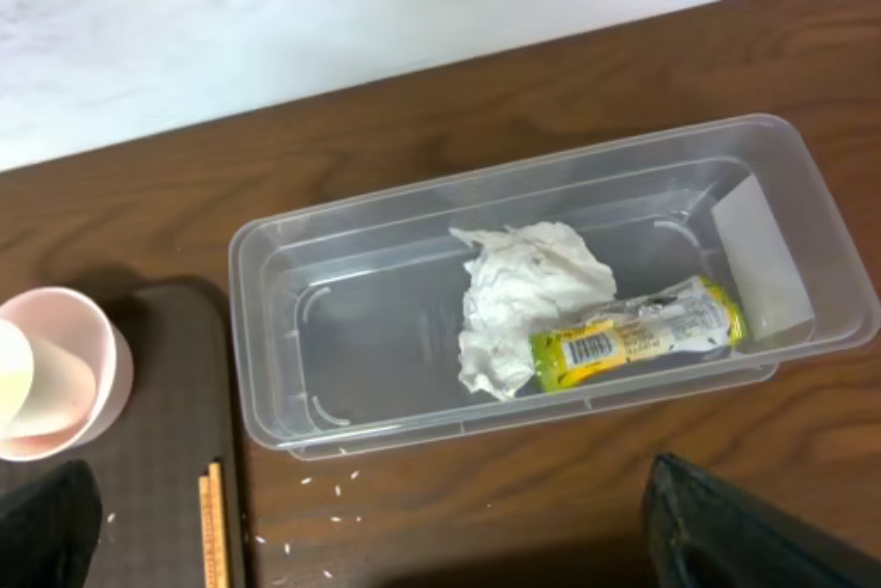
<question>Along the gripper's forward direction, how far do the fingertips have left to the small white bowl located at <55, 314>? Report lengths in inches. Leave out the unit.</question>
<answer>11.3</answer>
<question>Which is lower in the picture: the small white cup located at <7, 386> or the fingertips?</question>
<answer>the fingertips</answer>
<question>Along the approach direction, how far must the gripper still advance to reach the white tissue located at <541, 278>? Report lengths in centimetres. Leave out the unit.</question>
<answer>26.7</answer>
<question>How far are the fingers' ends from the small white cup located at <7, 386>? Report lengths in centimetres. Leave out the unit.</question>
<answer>32.6</answer>
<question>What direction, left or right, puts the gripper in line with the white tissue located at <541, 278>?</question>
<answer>right</answer>
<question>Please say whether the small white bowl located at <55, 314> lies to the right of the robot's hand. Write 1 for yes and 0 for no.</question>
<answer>0</answer>
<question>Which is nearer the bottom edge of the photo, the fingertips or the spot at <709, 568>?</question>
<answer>the spot at <709, 568></answer>
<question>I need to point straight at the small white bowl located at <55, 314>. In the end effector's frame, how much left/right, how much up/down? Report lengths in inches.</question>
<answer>8.8 left, then 4.0 down</answer>
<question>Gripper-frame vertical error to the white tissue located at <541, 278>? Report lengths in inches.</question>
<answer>2.5 down</answer>
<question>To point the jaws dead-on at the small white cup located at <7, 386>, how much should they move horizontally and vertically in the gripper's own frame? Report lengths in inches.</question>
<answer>8.6 left, then 4.5 down</answer>
